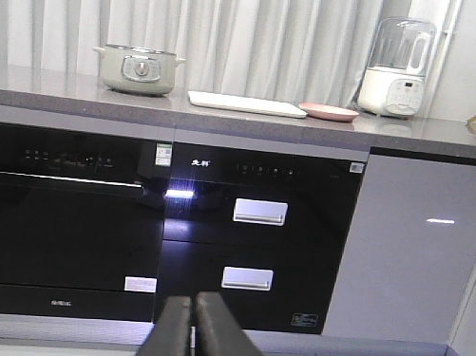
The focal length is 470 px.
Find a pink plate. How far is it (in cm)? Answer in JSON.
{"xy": [317, 109], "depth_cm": 152.4}
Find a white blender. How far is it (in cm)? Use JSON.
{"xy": [393, 80], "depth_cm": 173.9}
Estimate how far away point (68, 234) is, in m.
1.414
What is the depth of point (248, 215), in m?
1.443
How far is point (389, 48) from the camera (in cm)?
185.1
